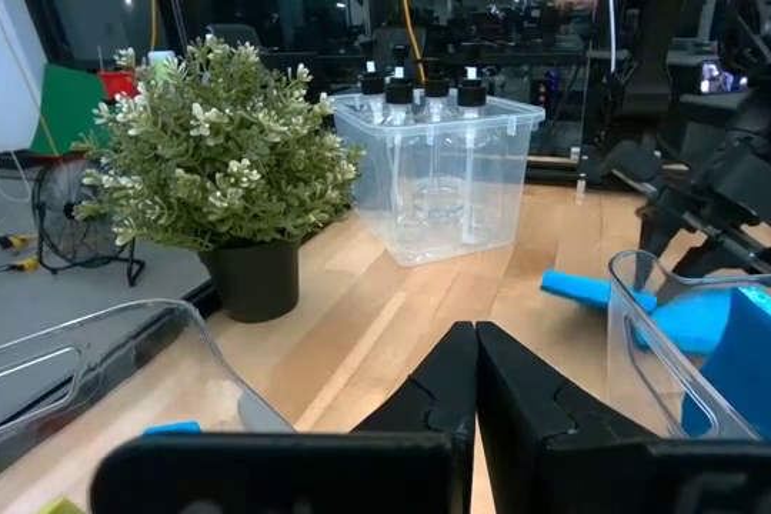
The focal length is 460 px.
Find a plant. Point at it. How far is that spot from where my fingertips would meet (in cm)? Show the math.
Where the fingertips would meet: at (475, 343), depth ~ 11.0 cm
Plant: at (226, 173), depth ~ 30.1 cm
Ahead = object depth - fingertip depth = 30.1 - 11.0 = 19.1 cm
Right of the fingertips ~ -14.5 cm
Down from the fingertips ~ -7.7 cm
Straight-line distance = sqrt(ahead**2 + right**2 + down**2) = sqrt(19.1**2 + (-14.5)**2 + (-7.7)**2) = 25.2 cm
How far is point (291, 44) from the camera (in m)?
3.57
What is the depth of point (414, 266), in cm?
49.7
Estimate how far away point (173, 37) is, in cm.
355.4
